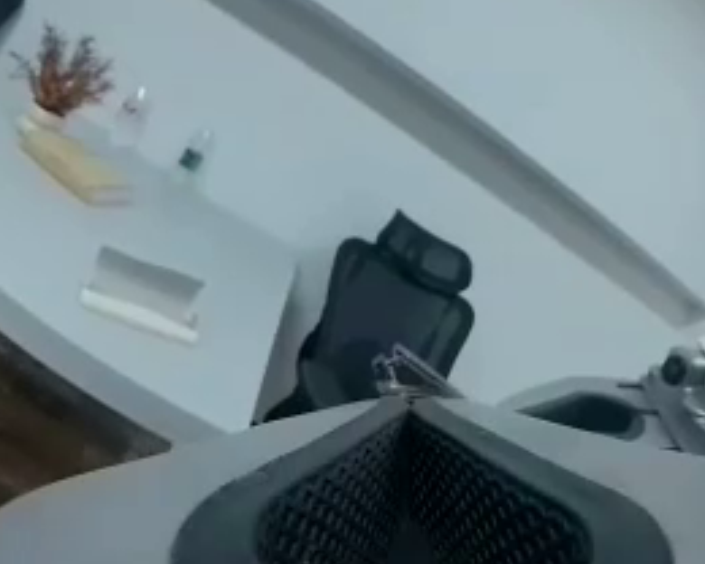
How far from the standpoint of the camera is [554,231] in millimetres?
1488

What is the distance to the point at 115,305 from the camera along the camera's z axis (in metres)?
0.502

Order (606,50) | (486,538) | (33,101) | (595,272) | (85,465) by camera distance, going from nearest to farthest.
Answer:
(486,538) < (33,101) < (85,465) < (606,50) < (595,272)

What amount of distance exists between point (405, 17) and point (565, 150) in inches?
28.19

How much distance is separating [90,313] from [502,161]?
53.55 inches

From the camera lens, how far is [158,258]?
2.419 feet

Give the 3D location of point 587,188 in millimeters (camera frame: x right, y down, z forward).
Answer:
(841, -315, 1301)

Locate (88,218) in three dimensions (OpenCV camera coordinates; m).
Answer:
(-0.484, -0.100, 0.686)

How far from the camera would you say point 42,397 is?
117.1 centimetres

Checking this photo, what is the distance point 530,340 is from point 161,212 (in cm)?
140.9

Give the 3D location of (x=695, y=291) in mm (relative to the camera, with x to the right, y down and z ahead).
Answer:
(1506, 104, 1484)

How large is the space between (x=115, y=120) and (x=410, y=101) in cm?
101.4

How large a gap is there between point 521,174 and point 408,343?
767 millimetres

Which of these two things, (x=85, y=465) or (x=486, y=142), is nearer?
(x=85, y=465)

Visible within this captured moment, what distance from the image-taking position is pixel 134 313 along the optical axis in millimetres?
516

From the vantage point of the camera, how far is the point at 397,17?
109.9 cm

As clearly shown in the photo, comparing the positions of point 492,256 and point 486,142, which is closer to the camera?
point 486,142

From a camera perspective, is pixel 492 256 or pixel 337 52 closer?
pixel 337 52

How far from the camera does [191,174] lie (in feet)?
4.224

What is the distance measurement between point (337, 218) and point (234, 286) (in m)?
0.631

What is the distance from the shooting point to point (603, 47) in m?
1.163

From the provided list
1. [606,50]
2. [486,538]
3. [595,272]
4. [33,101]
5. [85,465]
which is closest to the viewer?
[486,538]

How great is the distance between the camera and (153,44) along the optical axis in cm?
118.2
